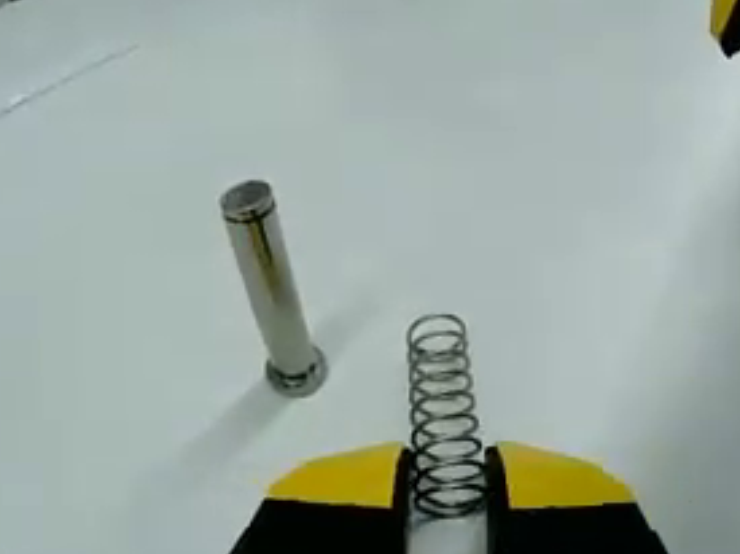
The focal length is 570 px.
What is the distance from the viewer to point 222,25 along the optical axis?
1.398 ft

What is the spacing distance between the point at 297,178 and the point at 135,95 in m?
0.170

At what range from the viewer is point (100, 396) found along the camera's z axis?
152 mm

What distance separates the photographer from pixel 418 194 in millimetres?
212

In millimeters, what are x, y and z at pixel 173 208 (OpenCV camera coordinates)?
(-81, -26, 223)

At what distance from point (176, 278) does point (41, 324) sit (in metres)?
0.054

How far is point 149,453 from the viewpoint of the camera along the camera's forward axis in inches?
5.42

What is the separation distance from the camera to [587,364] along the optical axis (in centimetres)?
14.4

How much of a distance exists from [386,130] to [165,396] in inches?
6.22

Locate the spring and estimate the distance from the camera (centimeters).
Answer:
(445, 420), 13.8 centimeters

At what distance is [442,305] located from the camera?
168 millimetres

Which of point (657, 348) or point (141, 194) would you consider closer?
point (657, 348)

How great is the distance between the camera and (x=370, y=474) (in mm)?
99

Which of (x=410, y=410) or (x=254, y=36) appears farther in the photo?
(x=254, y=36)

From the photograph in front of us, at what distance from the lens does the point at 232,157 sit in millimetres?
249

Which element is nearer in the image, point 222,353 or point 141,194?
point 222,353

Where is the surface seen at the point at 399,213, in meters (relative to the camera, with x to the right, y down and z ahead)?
(0.011, -0.023, 0.204)

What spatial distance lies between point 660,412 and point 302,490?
3.60 inches
